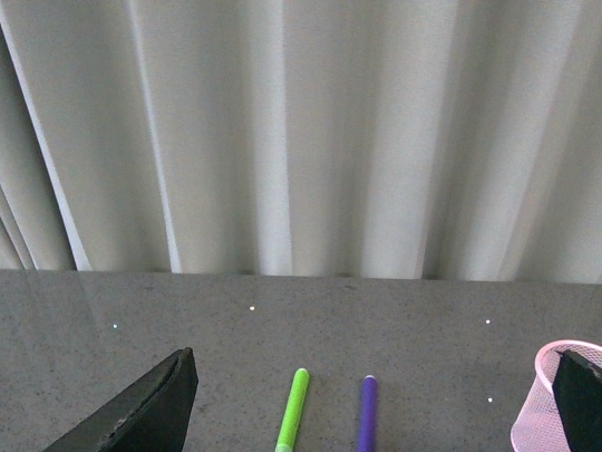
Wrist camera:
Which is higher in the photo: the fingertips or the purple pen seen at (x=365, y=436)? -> the fingertips
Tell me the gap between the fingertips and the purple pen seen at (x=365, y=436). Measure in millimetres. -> 330 millimetres
